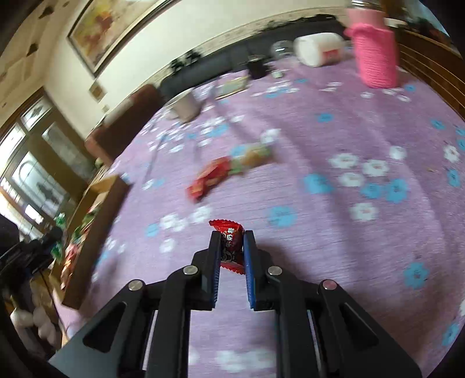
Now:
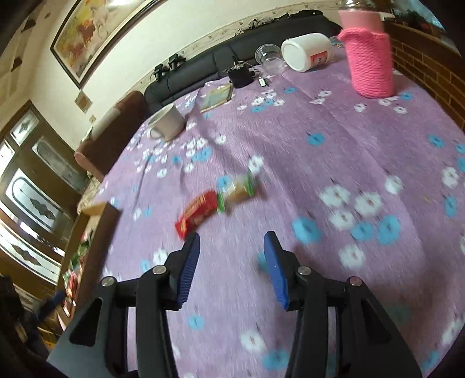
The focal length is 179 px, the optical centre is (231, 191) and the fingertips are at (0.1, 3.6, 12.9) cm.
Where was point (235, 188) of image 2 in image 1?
[249, 156]
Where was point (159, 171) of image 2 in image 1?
[173, 147]
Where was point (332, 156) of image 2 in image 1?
[340, 130]
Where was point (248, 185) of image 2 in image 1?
[261, 153]
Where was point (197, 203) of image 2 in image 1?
[210, 169]
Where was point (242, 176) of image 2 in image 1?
[256, 146]
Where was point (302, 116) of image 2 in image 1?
[312, 100]
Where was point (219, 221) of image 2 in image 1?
[232, 183]
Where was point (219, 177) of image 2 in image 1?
[234, 147]
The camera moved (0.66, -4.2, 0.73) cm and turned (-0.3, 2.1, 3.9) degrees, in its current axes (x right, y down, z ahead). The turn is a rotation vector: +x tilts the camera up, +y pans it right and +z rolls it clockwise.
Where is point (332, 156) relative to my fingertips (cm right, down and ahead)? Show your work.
Same point in image 1: (340, 130)
Lens distortion: too large to triangulate
Depth ≈ 16.7 cm
Right of the camera ≈ 10.9 cm
Down from the camera ≈ -3.8 cm
Offset = (right, down, depth) - fingertips = (10.9, -3.8, 16.7) - (0.1, 3.6, 12.9) = (10.8, -7.4, 3.8) cm
Between the fingers? no
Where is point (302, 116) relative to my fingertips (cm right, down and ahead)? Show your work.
Same point in image 1: (312, 100)
Lens distortion: too large to triangulate
Depth ≈ 22.7 cm
Right of the camera ≈ 10.2 cm
Down from the camera ≈ -10.8 cm
Offset = (right, down, depth) - fingertips = (10.2, -10.8, 22.7) - (0.1, 3.6, 12.9) = (10.1, -14.4, 9.8) cm
Between the fingers? no
